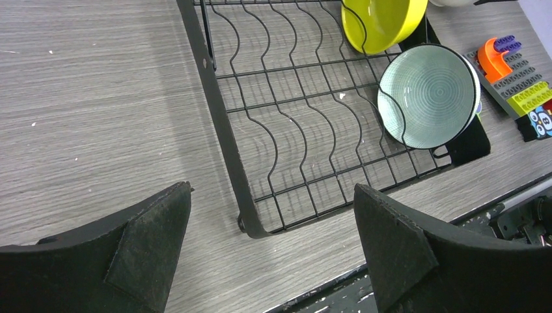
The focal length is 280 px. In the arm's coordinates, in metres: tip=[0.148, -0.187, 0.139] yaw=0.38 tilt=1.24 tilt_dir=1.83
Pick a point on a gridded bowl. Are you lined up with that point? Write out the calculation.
Gridded bowl: pixel (430, 81)
Where the gripper would land if lowered straight down: (227, 222)
Offset right in the picture: about 0.207 m
Offset up in the picture: about 0.154 m
Picture right, in the arm's axes = (cos(yaw), sin(yaw)) = (cos(0.38), sin(0.38)) = (0.929, 0.371)
Picture up, in the arm's axes = (-sin(yaw), cos(yaw)) = (-0.371, 0.929)
Move = offset right * picture right + offset up * picture up = 0.207 * (0.929, 0.371) + 0.154 * (-0.371, 0.929) = (0.135, 0.220) m
New position = tip + move = (0.148, -0.187) + (0.135, 0.220) = (0.283, 0.033) m
Distance to move = sqrt(0.135^2 + 0.220^2) = 0.258 m
Lined up (within 0.02 m)? 0.258 >= 0.02, so no
